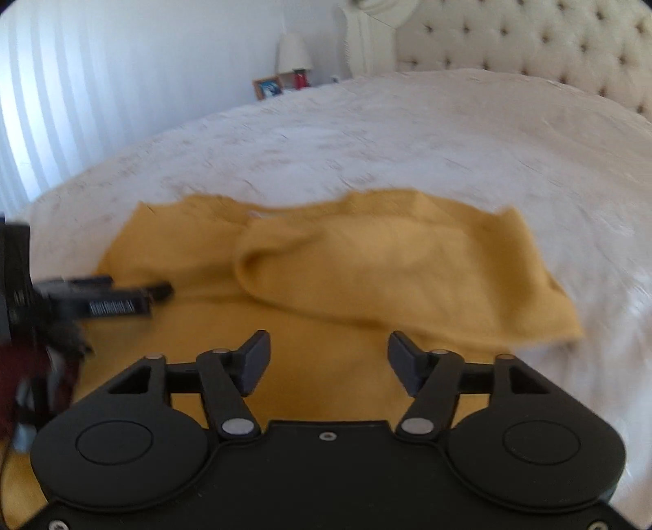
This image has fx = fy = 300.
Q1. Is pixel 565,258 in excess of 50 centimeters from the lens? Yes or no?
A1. No

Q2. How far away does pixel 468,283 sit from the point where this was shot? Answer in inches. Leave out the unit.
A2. 7.7

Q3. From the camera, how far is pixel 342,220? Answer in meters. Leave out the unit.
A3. 0.250

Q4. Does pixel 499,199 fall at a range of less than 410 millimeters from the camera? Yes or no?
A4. Yes

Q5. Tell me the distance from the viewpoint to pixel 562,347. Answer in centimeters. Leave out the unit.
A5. 14.5

